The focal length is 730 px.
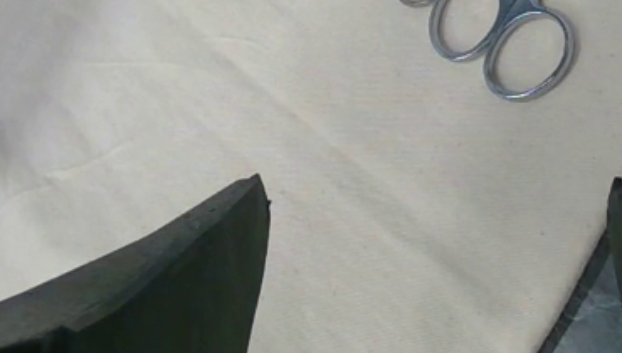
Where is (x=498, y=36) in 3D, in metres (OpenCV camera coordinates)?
(0.061, -0.045, 0.226)

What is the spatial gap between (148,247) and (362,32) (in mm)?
168

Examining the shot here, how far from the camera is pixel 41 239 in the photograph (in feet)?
1.17

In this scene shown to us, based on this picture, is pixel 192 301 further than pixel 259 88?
No

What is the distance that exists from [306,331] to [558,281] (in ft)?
0.30

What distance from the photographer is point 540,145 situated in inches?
8.37

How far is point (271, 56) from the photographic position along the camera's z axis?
11.32 inches

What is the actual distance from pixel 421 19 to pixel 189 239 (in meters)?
0.16

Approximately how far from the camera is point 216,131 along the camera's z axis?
11.78 inches

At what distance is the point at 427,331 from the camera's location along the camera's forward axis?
0.23m

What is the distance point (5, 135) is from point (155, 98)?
10.5cm

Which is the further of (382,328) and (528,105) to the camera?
(382,328)

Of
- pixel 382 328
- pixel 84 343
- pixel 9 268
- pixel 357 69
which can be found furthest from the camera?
pixel 9 268

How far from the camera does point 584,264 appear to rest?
0.20m

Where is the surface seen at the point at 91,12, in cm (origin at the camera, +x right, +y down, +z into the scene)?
(-10.2, -7.9, 36.4)

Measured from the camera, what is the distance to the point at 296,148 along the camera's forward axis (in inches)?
10.69

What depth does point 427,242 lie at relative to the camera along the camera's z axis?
232mm

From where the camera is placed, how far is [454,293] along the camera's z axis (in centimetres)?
22.3

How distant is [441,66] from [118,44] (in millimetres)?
170

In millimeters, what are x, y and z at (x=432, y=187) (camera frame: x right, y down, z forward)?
(40, 4, 234)

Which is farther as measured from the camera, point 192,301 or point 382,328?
point 382,328

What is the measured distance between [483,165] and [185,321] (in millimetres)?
138

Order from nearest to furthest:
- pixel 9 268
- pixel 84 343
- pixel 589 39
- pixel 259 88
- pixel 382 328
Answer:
pixel 84 343 < pixel 589 39 < pixel 382 328 < pixel 259 88 < pixel 9 268
